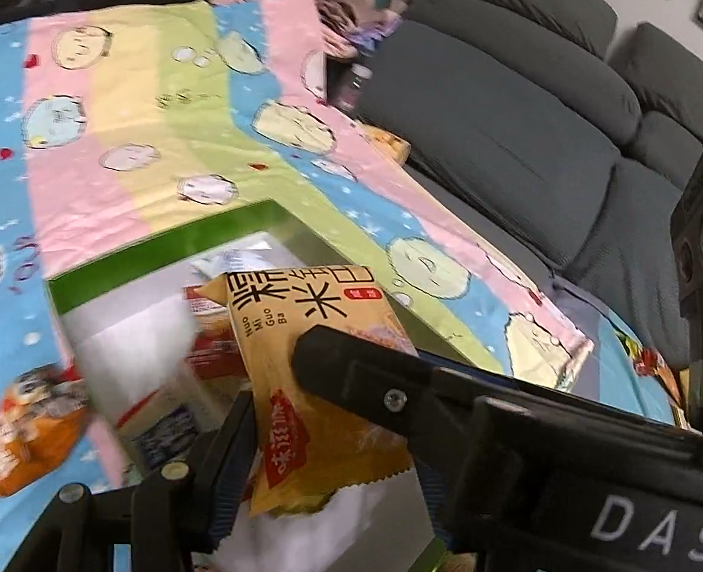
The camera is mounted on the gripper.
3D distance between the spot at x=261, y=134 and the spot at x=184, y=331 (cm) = 45.0
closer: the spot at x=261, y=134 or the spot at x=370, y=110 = spot at x=261, y=134
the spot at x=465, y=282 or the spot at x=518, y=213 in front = spot at x=465, y=282
